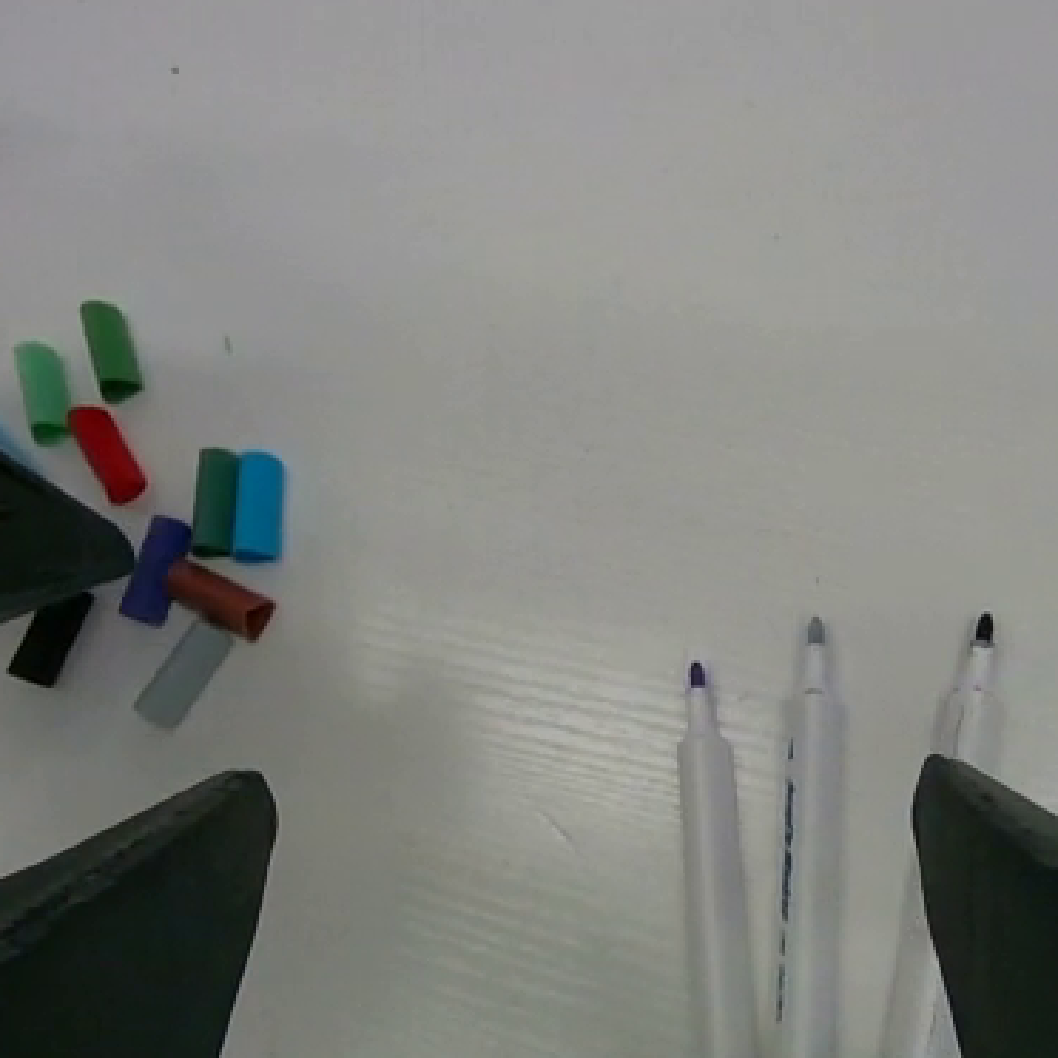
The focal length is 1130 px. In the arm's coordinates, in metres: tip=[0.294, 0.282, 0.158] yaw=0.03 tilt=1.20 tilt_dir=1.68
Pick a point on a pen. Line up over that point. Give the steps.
Pen: at (709, 769)
Going straight down, the gripper lands at: (721, 891)
Gap right in the image ≈ -0.002 m
Gap up in the image ≈ 0.029 m
Image right, in the arm's axes = (cos(yaw), sin(yaw)) = (cos(0.03), sin(0.03)) = (1.000, 0.030)
Image up, in the arm's axes = (-sin(yaw), cos(yaw)) = (-0.030, 1.000)
Move = gap right · image right + gap up · image up = -0.002 · (1.000, 0.030) + 0.029 · (-0.030, 1.000) = (-0.003, 0.029) m
New position = tip + move = (0.294, 0.282) + (-0.003, 0.029) = (0.291, 0.311) m
Distance to move = √((-0.003)² + 0.029²) = 0.029 m
Lined up before the move (within 0.02 m)? 0.029 ≥ 0.02, so no
